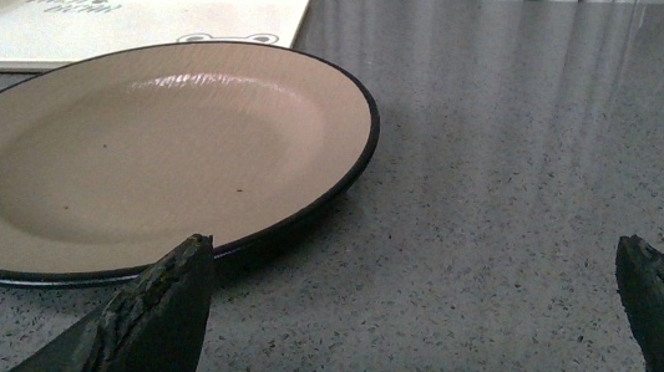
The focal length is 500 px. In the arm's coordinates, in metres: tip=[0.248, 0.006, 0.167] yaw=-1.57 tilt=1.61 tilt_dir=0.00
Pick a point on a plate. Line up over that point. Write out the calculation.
Plate: pixel (153, 146)
Spot straight below the gripper: below the picture
Offset right in the picture ≈ -0.137 m
Offset up in the picture ≈ 0.184 m
Picture right, in the arm's axes = (cos(yaw), sin(yaw)) = (cos(-1.57), sin(-1.57)) = (0.001, -1.000)
Picture up, in the arm's axes = (-sin(yaw), cos(yaw)) = (1.000, 0.001)
Move = offset right × picture right + offset up × picture up = -0.137 × (0.001, -1.000) + 0.184 × (1.000, 0.001) = (0.184, 0.137) m
Target = tip + move = (0.248, 0.006) + (0.184, 0.137) = (0.432, 0.143) m
Distance to move = √(0.184² + 0.137²) = 0.229 m
Lined up before moving (within 0.02 m)? 0.229 ≥ 0.02, so no
